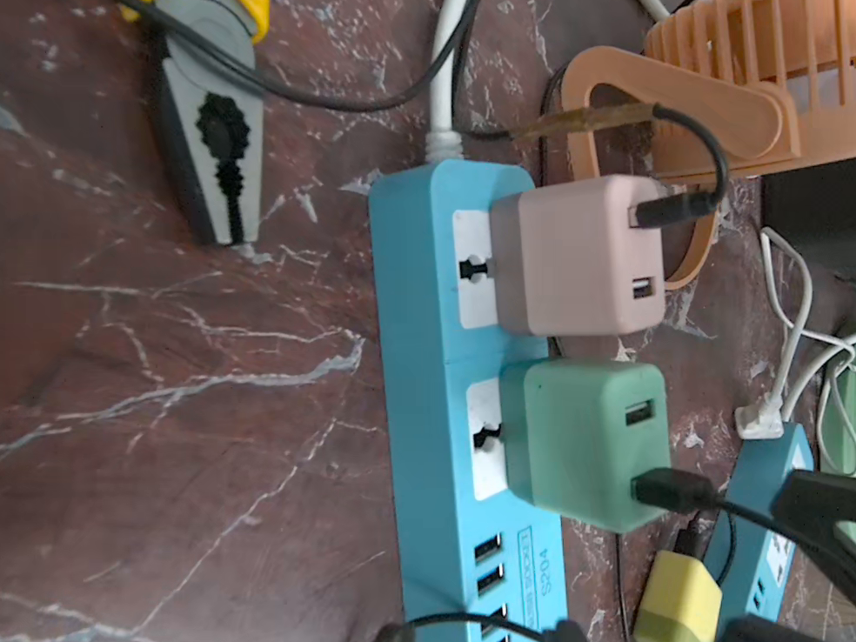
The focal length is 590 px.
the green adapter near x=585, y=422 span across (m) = 0.049
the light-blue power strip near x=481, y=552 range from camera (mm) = 184
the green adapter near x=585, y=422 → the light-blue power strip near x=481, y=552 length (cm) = 5.8
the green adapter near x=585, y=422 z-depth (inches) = 6.2
